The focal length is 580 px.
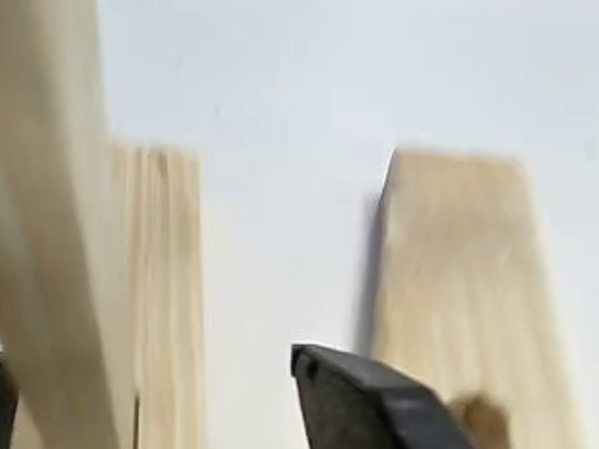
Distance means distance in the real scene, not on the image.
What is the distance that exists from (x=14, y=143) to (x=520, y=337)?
13.4cm

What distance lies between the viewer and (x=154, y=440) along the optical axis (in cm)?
10.5

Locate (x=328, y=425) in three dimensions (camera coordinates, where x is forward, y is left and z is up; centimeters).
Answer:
(8.5, -0.4, -3.0)

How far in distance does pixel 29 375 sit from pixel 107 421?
1.4 cm

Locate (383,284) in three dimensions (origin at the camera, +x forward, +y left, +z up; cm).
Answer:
(15.9, -2.2, -1.6)

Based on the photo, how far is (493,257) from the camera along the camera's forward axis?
17.3cm

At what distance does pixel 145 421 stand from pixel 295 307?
0.071m

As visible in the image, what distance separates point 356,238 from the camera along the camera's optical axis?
197 mm

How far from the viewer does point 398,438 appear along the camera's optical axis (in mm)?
66

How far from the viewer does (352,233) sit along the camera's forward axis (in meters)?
0.199

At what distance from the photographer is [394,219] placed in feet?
0.589

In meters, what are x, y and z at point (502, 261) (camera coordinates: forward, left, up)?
(0.173, -0.054, -0.011)

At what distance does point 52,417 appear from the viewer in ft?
0.225

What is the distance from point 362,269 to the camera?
7.37 inches

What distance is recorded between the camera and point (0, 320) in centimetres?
5.6
